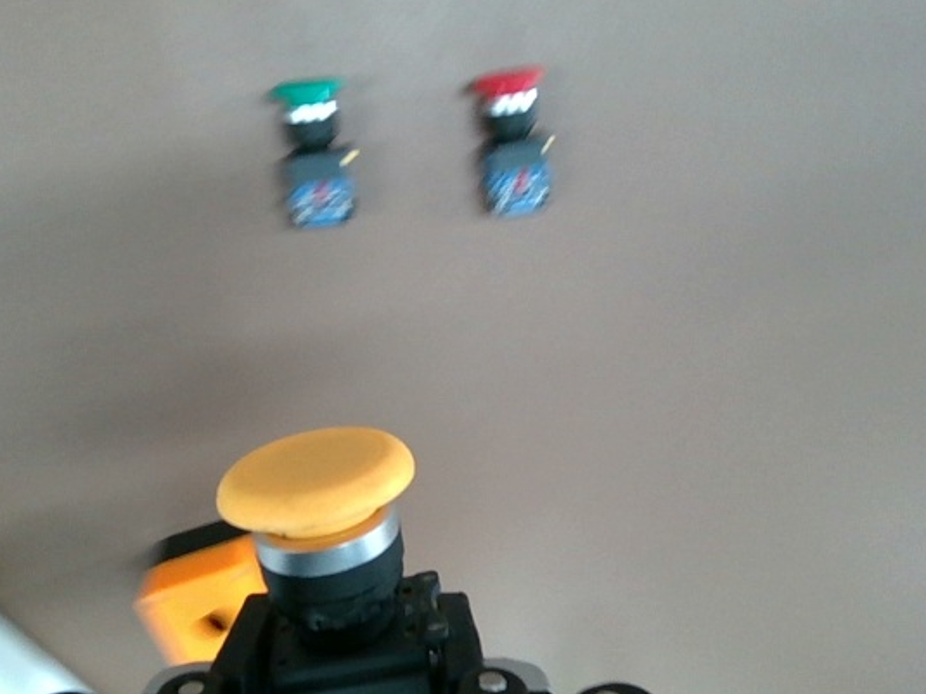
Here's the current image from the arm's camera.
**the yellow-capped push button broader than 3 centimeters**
yes

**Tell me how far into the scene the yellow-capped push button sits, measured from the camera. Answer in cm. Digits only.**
13.6

